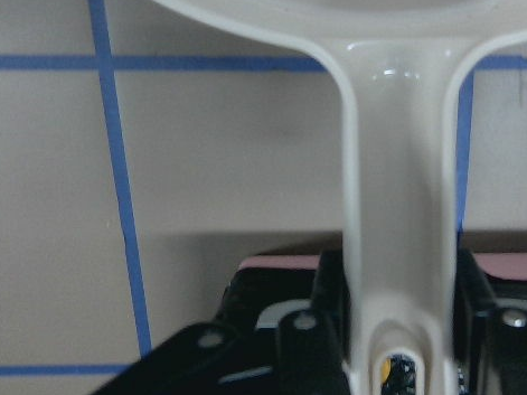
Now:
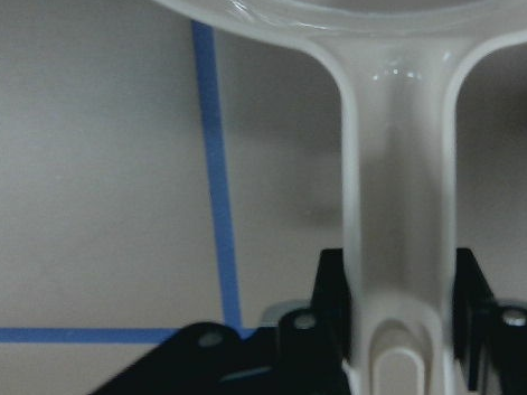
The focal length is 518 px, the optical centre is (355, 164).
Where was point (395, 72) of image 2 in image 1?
moved
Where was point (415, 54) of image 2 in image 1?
moved
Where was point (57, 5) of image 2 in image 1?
out of view
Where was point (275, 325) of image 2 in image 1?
on the gripper
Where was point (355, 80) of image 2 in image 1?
moved
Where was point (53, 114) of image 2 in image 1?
out of view
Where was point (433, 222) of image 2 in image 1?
moved
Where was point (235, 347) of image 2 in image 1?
on the gripper
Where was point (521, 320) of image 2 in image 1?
on the gripper
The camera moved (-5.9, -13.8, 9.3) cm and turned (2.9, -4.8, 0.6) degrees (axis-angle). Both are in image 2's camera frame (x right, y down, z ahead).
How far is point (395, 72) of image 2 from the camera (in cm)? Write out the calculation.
Same point in image 1: it moved, so can't triangulate
Estimated depth ≈ 14.6 cm
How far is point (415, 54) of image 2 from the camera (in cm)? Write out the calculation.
Same point in image 1: it moved, so can't triangulate
Estimated depth ≈ 14.6 cm
